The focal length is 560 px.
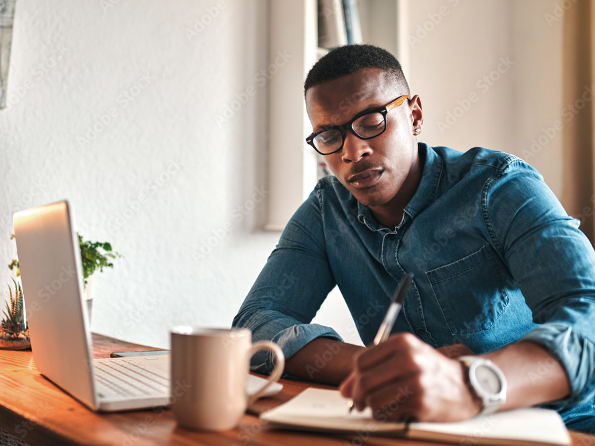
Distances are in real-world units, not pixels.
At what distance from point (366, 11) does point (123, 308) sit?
1.70m

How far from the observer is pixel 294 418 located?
2.02 feet

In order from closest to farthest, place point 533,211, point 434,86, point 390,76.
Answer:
1. point 533,211
2. point 390,76
3. point 434,86

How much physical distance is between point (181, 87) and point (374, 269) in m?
1.19

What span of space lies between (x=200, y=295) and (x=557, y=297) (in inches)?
58.6

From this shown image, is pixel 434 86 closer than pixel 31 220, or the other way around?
pixel 31 220

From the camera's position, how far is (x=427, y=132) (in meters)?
2.78

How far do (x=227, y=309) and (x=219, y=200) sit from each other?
1.40ft

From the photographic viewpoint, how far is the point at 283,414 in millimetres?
637

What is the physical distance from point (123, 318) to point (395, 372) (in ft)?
4.84

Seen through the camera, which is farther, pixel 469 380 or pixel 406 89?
pixel 406 89

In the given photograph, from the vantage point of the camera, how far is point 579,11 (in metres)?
2.45

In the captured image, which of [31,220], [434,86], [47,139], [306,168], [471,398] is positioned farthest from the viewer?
[434,86]

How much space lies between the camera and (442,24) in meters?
2.78

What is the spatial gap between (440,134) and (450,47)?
437mm

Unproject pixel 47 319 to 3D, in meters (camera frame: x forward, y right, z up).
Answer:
(0.77, -0.35, -0.13)

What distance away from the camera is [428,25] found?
2761 millimetres

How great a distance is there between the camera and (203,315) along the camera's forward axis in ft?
6.89

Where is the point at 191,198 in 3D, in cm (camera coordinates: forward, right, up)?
(206, -39, 9)

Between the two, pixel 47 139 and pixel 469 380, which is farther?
pixel 47 139

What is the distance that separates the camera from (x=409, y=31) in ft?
9.03

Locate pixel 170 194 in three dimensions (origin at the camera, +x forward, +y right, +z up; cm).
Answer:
(200, -46, 10)

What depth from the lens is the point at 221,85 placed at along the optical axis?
216 cm
